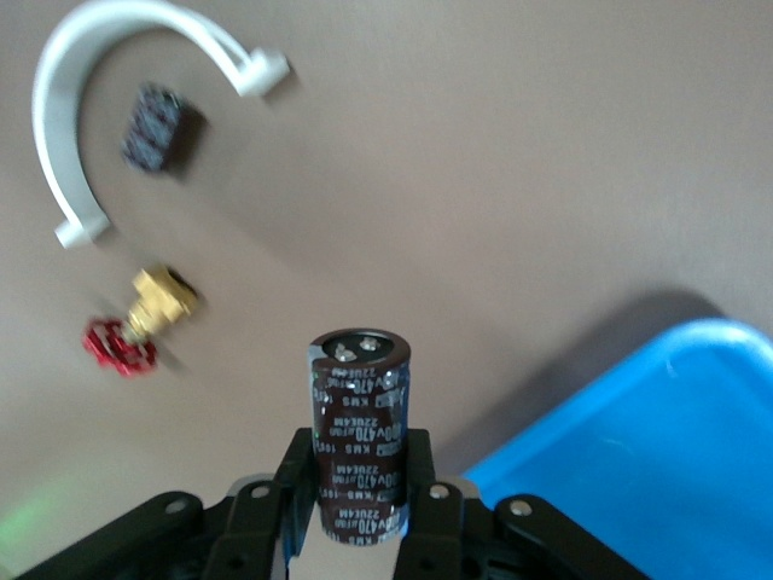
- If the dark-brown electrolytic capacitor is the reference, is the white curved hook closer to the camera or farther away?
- Farther
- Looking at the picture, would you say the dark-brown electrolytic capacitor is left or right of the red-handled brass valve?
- Right
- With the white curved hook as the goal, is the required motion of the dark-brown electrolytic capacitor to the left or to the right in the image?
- Left
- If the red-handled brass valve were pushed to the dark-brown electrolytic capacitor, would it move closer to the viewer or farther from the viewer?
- Closer
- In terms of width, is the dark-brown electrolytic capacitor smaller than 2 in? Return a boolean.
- True
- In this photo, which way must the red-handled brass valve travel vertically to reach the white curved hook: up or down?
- Up
